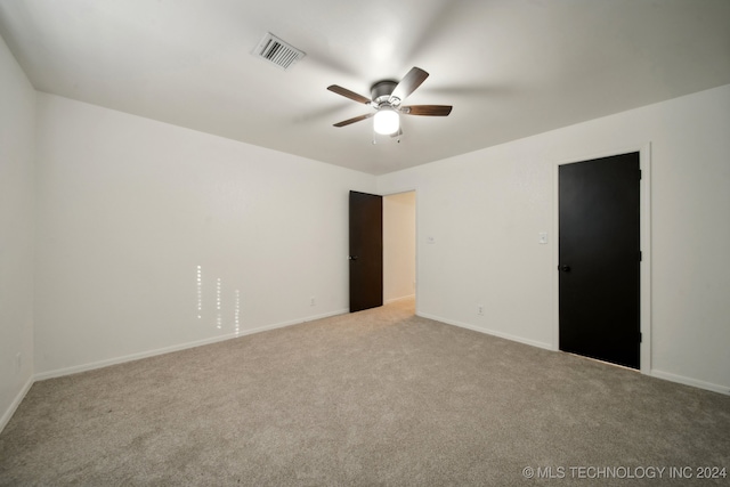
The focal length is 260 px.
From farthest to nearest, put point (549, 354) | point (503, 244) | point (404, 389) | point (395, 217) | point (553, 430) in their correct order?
point (395, 217)
point (503, 244)
point (549, 354)
point (404, 389)
point (553, 430)

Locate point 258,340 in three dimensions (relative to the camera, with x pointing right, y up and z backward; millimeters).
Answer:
(-1342, -1220, -3293)

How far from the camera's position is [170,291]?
295cm

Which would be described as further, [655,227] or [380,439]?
[655,227]

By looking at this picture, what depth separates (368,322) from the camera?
4047 mm

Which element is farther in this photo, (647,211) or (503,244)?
(503,244)

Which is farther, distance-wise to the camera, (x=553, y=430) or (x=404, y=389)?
(x=404, y=389)

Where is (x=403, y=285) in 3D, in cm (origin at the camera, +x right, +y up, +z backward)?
(82, -91, -564)

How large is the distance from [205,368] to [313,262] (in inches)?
79.2

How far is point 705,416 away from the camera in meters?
1.85

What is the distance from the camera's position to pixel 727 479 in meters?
1.38

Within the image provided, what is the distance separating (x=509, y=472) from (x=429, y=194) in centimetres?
353

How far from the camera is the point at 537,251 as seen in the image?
3.15 meters

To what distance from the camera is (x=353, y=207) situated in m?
4.58

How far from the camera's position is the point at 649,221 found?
8.08 feet

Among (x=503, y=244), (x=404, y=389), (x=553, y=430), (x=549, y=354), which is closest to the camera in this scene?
(x=553, y=430)

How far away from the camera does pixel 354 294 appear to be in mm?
4578

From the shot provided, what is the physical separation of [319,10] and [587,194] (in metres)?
3.06

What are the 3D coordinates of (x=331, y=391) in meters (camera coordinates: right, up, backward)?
(-0.28, -1.23, -2.17)

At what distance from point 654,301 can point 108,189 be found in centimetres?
541

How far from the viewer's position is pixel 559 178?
2998 millimetres

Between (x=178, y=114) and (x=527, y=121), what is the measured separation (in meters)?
3.69

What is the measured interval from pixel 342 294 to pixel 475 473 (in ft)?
10.9
